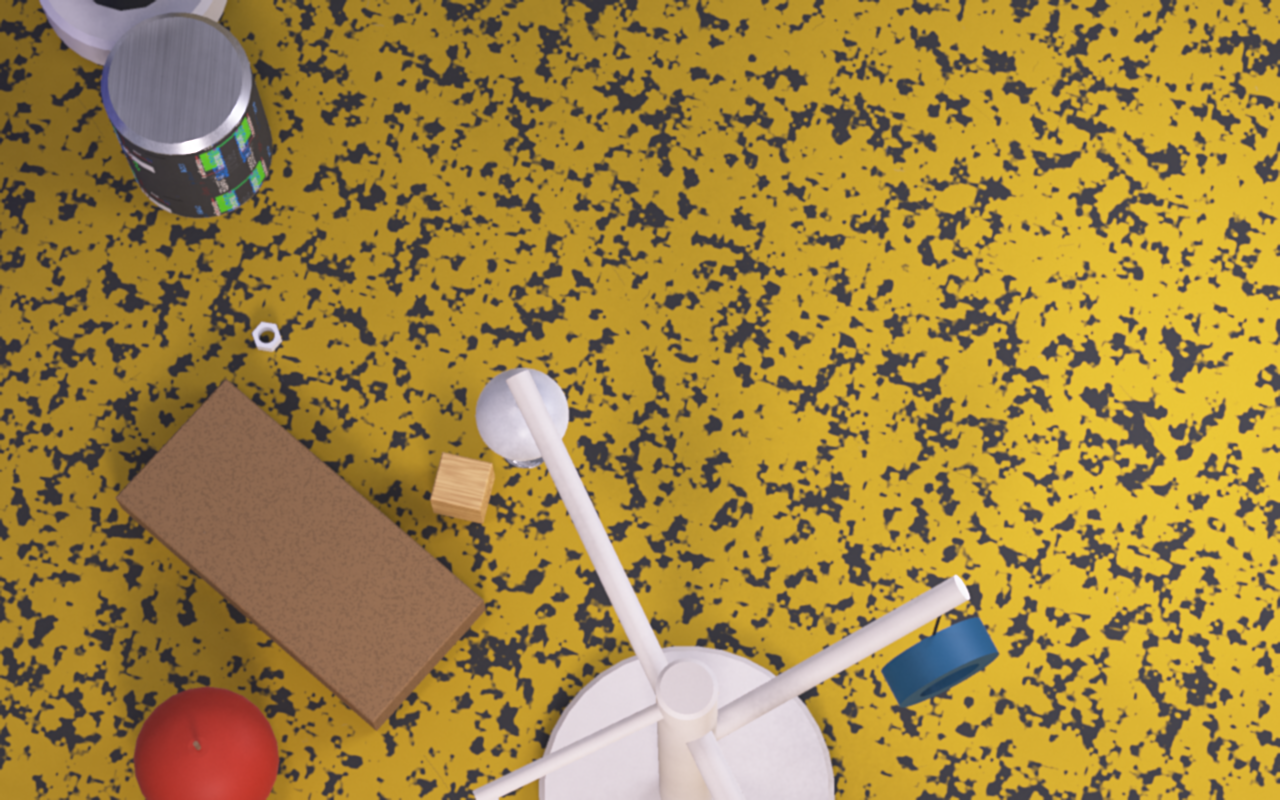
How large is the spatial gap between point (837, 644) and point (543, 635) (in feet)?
0.77

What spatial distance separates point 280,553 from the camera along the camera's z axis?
6.251 feet

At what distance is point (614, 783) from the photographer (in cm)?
188.4

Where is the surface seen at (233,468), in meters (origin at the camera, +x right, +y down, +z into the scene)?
(-0.203, 0.034, 1.917)

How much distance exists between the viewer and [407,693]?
1.90 metres

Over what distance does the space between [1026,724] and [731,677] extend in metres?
0.15

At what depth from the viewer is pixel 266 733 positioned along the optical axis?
6.102 feet

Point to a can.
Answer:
(188, 114)

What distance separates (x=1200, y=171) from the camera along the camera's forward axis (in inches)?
77.88

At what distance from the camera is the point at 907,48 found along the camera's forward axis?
1997mm

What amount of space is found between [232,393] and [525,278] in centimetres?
16.2

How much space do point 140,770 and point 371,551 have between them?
15.8 cm

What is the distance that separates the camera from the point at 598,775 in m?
1.89

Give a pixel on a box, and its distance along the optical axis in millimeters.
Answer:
[301,554], 1905 millimeters

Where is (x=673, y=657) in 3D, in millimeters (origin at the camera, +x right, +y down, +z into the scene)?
(17, 127, 1900)

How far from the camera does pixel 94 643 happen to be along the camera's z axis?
6.298ft
